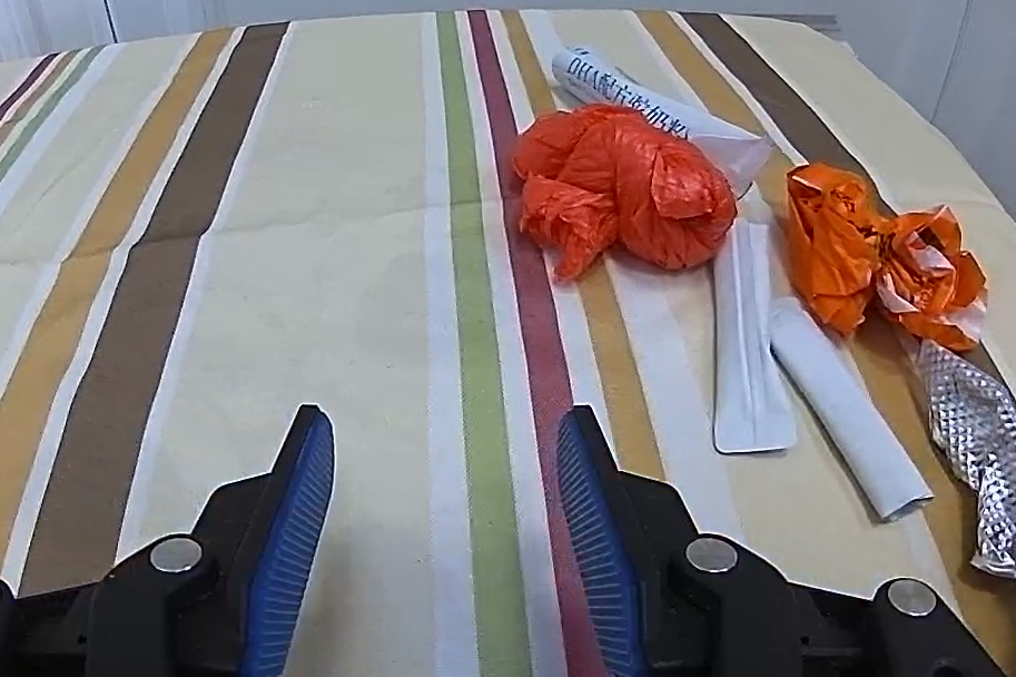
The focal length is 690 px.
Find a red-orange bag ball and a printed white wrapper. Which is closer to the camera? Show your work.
Red-orange bag ball: pixel (624, 195), depth ≈ 21.7 cm
Printed white wrapper: pixel (612, 82), depth ≈ 27.9 cm
Depths: 21.7 < 27.9
Closer to the camera: red-orange bag ball
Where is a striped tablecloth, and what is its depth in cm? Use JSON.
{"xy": [1, 316], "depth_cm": 22.7}
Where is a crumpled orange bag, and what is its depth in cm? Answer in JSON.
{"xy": [868, 249], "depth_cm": 19.2}
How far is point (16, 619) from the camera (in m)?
0.064
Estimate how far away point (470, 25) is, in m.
0.404
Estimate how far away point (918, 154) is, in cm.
28.5
